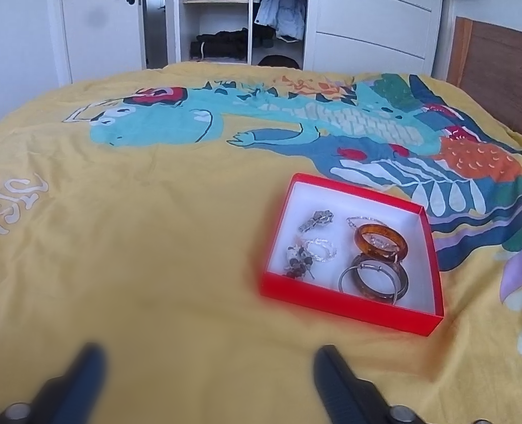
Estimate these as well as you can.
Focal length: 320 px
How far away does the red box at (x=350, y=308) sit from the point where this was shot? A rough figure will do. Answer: ~30 centimeters
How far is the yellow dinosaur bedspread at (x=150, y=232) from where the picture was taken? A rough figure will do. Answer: ~39 centimeters
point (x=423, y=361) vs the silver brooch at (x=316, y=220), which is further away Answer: the silver brooch at (x=316, y=220)
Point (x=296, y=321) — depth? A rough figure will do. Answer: ~30 centimeters
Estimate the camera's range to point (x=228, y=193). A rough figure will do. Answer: ~48 centimeters
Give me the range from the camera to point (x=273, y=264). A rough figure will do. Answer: ~36 centimeters
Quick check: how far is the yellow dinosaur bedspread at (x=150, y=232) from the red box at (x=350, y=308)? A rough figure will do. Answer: ~26 centimeters
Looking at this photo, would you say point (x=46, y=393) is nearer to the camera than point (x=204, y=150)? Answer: yes
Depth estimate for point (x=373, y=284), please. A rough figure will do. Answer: ~35 centimeters
